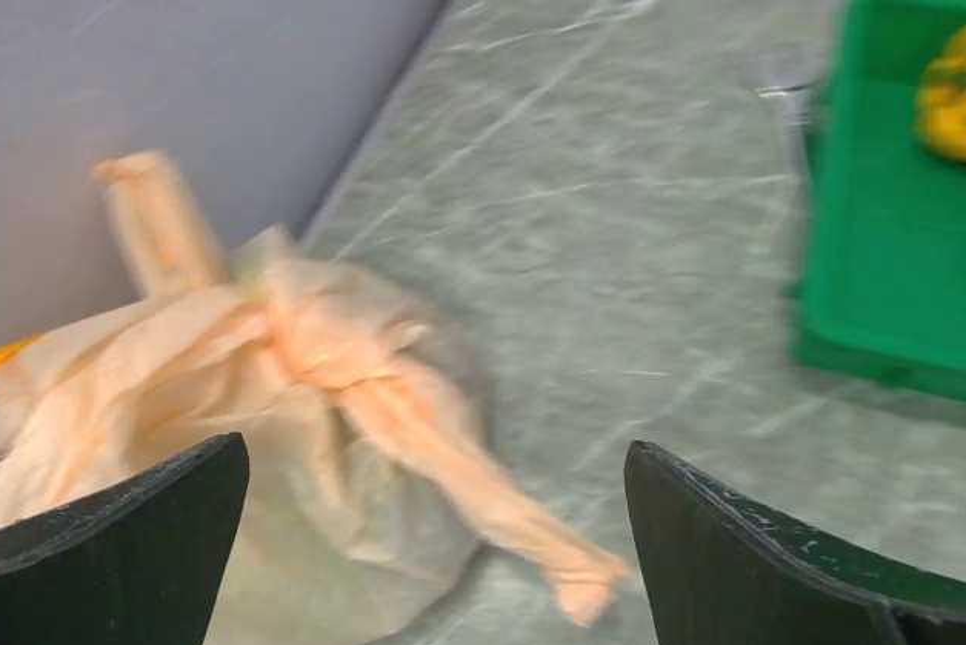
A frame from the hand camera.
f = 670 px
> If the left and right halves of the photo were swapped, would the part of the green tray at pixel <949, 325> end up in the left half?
Yes.
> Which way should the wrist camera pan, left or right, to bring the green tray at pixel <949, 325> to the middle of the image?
Right.
